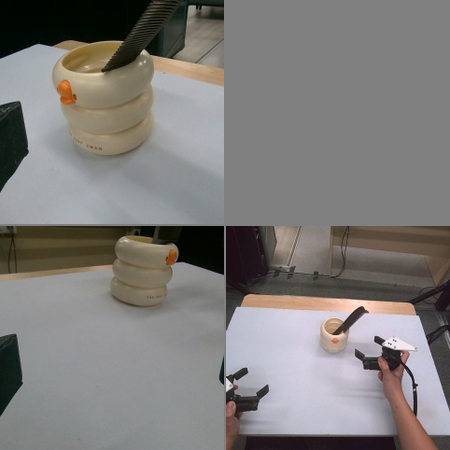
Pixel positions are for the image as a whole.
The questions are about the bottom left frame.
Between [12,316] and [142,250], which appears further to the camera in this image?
[142,250]

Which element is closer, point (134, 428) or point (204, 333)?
point (134, 428)

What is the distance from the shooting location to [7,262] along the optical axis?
4.502ft

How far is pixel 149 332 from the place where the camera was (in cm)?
28.2

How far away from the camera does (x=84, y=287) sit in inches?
15.45

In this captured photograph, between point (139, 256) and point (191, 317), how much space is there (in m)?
0.131

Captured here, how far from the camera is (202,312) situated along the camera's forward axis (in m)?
0.365

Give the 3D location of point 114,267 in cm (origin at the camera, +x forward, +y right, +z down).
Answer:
(34.5, 0.3, -12.0)

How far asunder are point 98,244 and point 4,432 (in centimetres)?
174.7

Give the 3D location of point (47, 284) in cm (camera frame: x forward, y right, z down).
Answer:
(38.8, -12.7, -10.5)

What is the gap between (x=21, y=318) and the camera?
269 mm

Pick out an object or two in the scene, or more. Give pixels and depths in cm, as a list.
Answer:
- cup [143,269]: 31.6 cm

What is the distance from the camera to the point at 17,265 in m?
1.417

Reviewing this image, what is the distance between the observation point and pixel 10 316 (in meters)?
0.271

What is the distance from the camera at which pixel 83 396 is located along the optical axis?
0.177 m

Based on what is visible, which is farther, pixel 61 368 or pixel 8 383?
pixel 61 368

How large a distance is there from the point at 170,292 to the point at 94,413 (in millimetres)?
339

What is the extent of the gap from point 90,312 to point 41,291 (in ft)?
0.358
